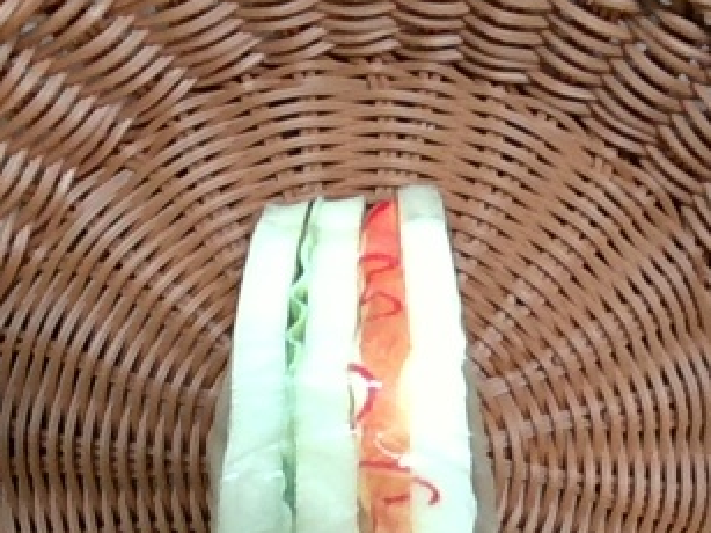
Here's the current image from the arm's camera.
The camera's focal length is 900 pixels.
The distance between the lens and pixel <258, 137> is 0.248 metres.
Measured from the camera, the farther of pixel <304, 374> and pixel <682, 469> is pixel <682, 469>.
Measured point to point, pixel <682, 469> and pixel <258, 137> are 0.149 metres apart.
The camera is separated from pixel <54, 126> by 0.234 metres.
